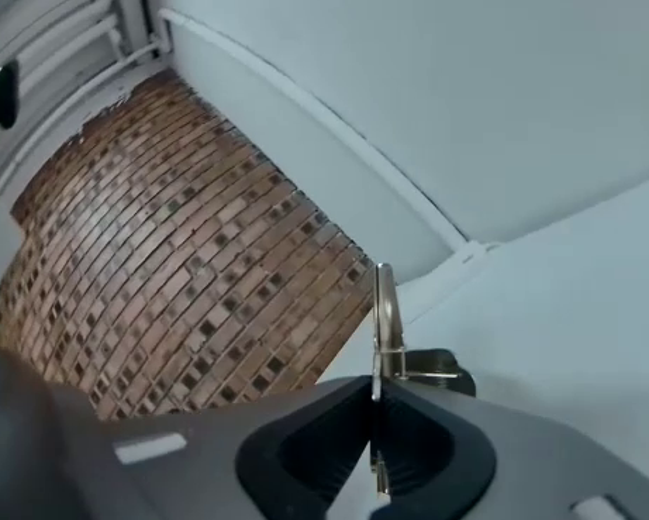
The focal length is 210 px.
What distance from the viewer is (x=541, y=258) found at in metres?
0.20

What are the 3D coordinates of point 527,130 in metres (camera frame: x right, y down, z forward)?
(0.258, -0.185, 0.180)

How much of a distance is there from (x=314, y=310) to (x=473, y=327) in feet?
1.80

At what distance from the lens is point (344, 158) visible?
1.684ft

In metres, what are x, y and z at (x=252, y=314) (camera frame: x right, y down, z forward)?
(-0.239, 0.176, 0.690)

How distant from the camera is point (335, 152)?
519 mm

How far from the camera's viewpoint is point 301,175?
734 mm

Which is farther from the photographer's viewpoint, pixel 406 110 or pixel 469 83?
pixel 406 110

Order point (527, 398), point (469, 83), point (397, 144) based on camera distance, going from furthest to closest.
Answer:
point (397, 144) → point (469, 83) → point (527, 398)

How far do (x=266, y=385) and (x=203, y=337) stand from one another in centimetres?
25.4

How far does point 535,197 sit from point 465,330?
0.791ft

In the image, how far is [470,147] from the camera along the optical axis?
264mm

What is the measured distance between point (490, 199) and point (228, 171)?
2.849 feet

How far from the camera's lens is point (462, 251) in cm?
37.1

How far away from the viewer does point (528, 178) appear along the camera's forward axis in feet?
0.71

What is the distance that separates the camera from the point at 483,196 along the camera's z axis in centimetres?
30.0

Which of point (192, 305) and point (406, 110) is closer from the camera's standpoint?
point (406, 110)

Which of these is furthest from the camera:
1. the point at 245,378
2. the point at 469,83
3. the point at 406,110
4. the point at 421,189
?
the point at 245,378

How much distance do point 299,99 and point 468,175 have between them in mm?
413

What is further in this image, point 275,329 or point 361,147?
point 275,329

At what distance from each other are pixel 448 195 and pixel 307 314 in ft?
1.84

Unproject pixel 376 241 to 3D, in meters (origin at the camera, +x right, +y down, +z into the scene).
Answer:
(0.168, -0.061, 0.677)

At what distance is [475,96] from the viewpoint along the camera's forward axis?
0.683 feet
